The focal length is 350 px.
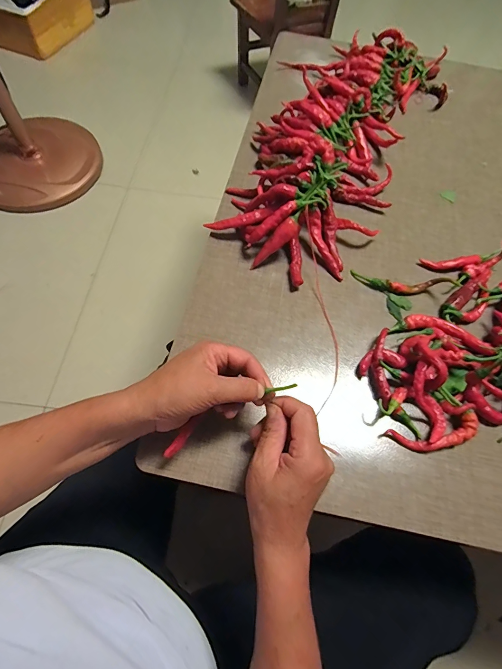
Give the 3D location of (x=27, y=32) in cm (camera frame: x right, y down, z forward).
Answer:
(-98.9, -133.6, 156.8)

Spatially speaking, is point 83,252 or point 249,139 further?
point 83,252

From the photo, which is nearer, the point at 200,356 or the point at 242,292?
the point at 200,356

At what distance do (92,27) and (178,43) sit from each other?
0.433 metres

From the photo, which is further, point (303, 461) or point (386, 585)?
point (386, 585)

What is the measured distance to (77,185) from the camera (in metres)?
1.235

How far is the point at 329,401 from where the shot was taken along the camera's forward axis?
0.379m

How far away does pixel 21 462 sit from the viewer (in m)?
0.276

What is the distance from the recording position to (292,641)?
269 mm

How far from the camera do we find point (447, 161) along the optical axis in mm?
577

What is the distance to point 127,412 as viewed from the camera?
0.274 metres

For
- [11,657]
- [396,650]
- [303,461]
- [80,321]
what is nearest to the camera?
[11,657]

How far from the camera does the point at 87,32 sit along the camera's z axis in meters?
1.776

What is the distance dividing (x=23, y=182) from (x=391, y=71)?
4.067 feet

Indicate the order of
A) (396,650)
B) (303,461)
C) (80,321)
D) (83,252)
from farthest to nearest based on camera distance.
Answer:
(83,252), (80,321), (396,650), (303,461)

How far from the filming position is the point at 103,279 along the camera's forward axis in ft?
3.644

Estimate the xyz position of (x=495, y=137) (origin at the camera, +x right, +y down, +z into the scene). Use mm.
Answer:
(421, -339, 611)

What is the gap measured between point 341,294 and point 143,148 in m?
1.360

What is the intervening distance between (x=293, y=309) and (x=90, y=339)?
31.31 inches

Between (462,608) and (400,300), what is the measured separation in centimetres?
36.4

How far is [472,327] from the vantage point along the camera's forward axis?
0.434m

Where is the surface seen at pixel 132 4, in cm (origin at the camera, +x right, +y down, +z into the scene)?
(-66.4, -184.4, 198.1)

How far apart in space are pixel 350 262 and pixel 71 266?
3.443 feet
